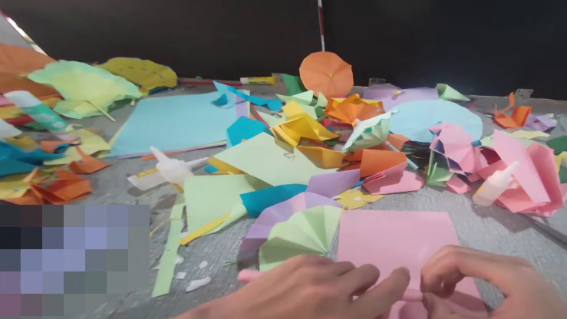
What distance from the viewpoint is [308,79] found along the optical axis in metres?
0.64

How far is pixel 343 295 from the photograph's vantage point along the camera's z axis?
150 mm

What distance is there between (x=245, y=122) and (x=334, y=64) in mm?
342

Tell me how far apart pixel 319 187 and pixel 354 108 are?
0.22 m

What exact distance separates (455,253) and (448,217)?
155 mm

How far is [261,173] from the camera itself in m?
0.38

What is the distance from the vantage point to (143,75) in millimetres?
835

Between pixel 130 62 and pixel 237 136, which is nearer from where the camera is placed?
pixel 237 136

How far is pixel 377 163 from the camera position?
0.35 m

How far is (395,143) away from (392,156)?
0.08 meters

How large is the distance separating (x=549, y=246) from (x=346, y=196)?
27.6cm

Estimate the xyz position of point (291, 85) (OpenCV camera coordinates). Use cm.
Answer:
(2.6, -23.3, 64.5)

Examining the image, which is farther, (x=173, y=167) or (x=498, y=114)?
(x=498, y=114)

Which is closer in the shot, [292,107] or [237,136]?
[237,136]

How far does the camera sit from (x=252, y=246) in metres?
0.27

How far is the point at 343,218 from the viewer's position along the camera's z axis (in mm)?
312

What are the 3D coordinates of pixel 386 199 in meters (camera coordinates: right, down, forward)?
(0.144, 0.076, 0.330)

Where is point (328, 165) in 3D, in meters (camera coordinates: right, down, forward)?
(0.071, 0.011, 0.403)

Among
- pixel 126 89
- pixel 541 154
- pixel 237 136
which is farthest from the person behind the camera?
pixel 126 89

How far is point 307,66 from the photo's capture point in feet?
2.10

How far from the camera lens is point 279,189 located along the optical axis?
34.4 centimetres

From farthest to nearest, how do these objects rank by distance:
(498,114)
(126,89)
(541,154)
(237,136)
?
(126,89) > (498,114) > (237,136) > (541,154)

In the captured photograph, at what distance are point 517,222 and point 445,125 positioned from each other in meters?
0.23
